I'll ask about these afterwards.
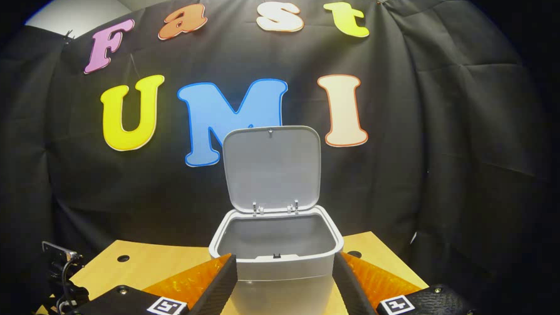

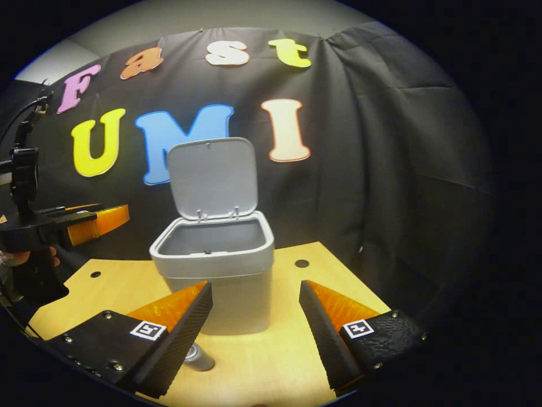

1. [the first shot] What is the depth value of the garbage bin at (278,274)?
Somewhere near 222 mm.
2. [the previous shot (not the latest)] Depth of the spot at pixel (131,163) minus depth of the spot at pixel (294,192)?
I'd say 144 mm.
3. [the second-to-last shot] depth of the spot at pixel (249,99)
Close to 638 mm.
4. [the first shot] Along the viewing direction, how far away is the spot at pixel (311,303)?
Roughly 250 mm from the viewpoint.
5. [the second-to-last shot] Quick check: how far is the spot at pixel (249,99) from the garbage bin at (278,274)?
Close to 581 mm.
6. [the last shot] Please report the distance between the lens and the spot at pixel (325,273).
It's about 610 mm away.
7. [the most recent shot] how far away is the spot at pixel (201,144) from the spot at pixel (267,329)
The distance is about 514 mm.
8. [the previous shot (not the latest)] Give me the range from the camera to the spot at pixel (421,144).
It's roughly 727 mm from the lens.
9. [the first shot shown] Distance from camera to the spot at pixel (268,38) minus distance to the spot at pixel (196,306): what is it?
Around 568 mm, I think.
